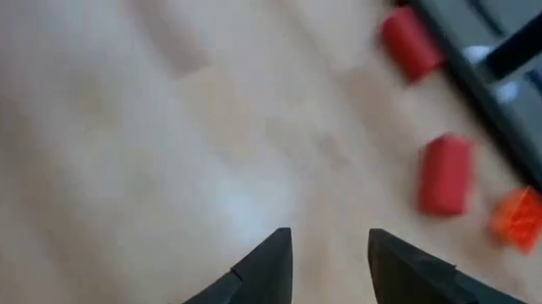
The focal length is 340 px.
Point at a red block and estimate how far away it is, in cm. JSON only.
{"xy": [447, 175], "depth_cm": 27.0}
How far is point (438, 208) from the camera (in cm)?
26.9
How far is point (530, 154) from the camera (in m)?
0.31
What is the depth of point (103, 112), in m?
0.24
